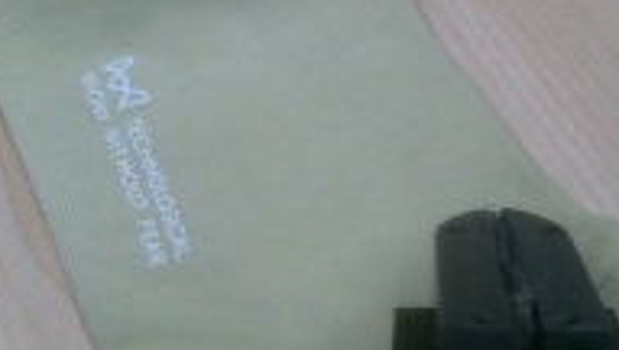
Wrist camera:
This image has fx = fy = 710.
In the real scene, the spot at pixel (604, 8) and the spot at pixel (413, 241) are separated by 68 millimetres, point to point.
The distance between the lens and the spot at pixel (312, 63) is 142 millimetres.
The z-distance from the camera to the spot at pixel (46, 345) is 123 millimetres.
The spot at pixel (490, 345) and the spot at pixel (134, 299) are 73 millimetres apart.
